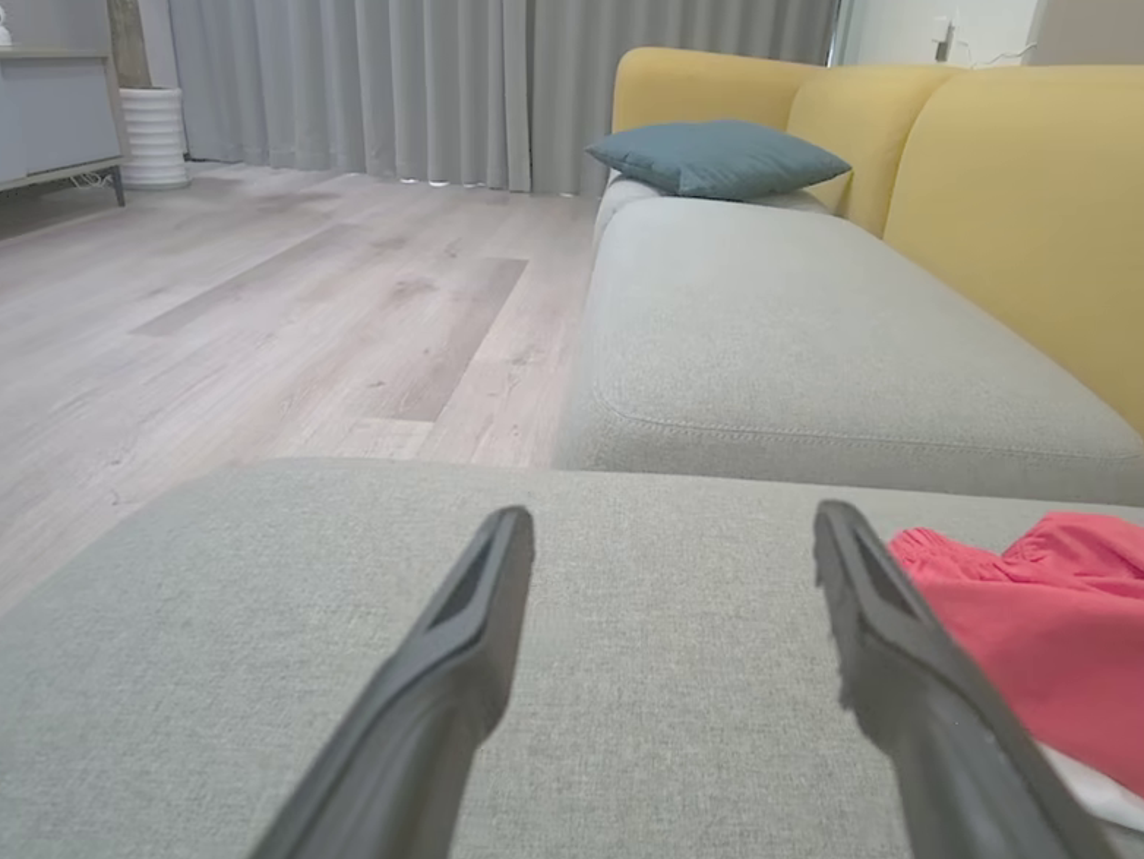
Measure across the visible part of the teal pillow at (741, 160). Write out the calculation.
Physical size ≈ 59.8 cm
Opposite edges: (597, 160), (841, 160)
Size in pixels = 841 - 597 = 244 px
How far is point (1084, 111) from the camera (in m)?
0.914
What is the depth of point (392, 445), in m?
1.183
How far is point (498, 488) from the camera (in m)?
0.427
